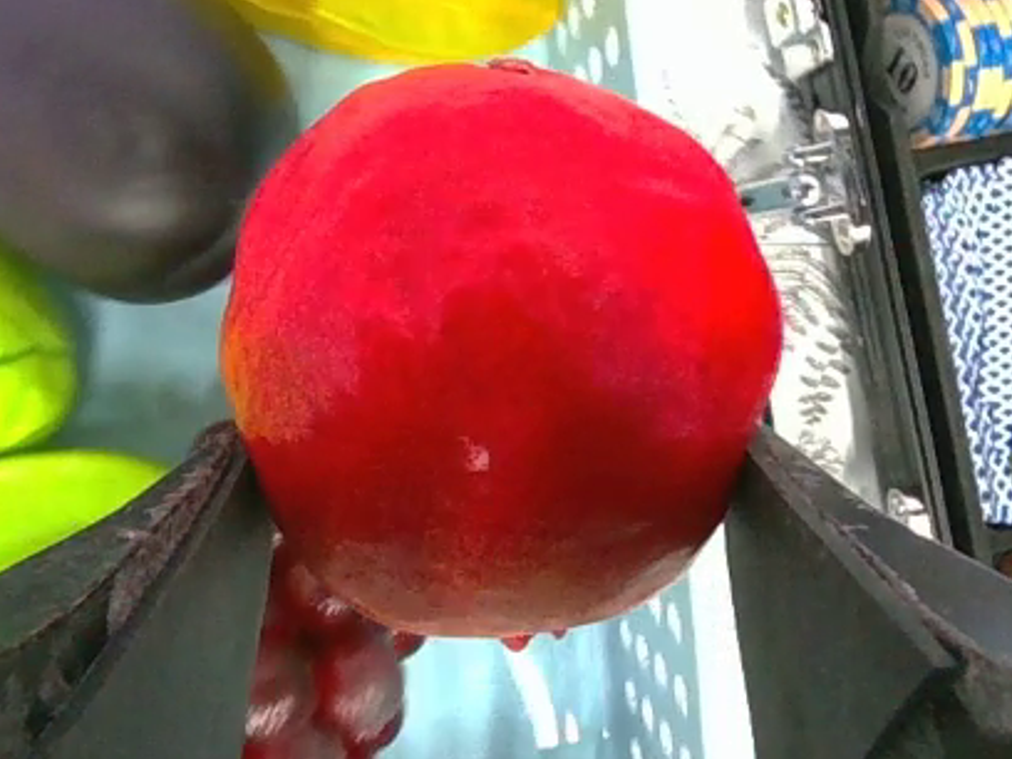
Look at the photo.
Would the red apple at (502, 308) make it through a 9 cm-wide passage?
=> yes
